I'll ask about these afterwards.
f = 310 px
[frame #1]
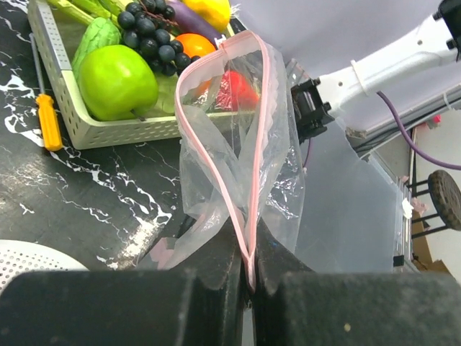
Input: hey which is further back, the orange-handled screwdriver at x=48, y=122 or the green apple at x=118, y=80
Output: the orange-handled screwdriver
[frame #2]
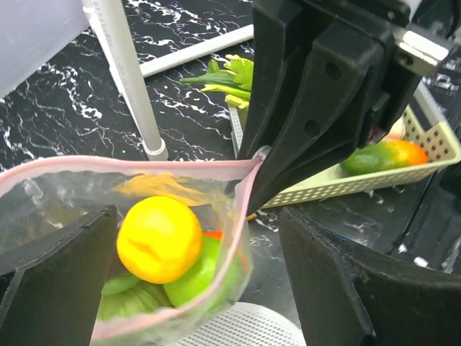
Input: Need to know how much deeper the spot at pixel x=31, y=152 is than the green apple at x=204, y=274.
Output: 25.2cm
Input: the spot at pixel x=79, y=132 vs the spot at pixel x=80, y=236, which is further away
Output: the spot at pixel x=79, y=132
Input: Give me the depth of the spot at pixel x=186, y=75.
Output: 60.6cm
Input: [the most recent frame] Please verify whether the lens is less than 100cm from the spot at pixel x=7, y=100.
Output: yes
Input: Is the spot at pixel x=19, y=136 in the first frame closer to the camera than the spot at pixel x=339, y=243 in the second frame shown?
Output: no
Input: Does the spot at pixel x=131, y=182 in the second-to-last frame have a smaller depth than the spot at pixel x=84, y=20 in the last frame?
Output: yes
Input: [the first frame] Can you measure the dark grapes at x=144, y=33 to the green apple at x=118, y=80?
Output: 6.8cm
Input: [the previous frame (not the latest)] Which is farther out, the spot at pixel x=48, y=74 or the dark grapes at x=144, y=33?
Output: the spot at pixel x=48, y=74
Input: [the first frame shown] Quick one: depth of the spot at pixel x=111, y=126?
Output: 33.8cm
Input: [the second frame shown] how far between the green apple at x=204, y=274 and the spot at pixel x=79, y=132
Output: 40.4cm
